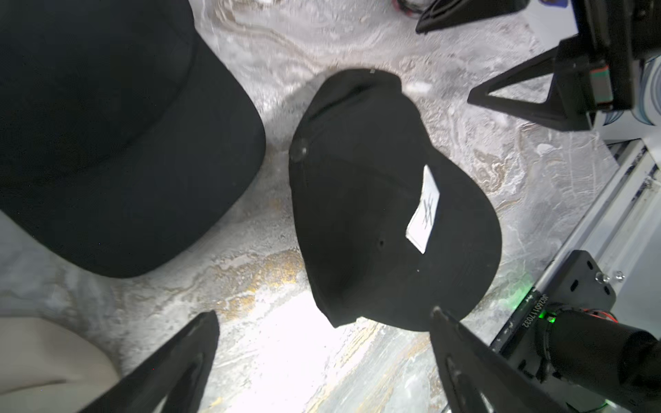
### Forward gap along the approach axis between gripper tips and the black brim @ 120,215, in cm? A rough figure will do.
8 cm

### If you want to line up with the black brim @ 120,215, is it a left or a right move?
left

